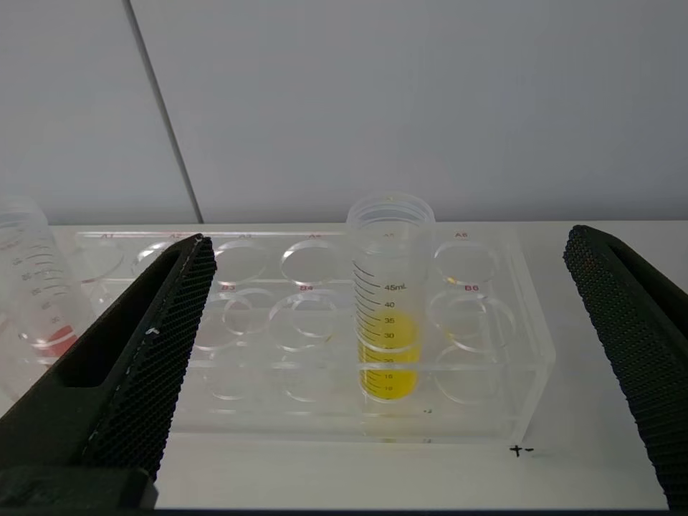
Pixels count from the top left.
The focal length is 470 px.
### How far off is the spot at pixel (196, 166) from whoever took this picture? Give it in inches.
13.6 in

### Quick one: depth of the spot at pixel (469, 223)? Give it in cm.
35.2 cm

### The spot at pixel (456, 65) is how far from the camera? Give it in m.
0.289 m

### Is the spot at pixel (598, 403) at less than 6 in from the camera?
no

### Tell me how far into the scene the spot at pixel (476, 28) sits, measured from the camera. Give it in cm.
27.4 cm

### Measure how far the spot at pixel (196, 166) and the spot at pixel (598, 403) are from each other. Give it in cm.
30.0 cm

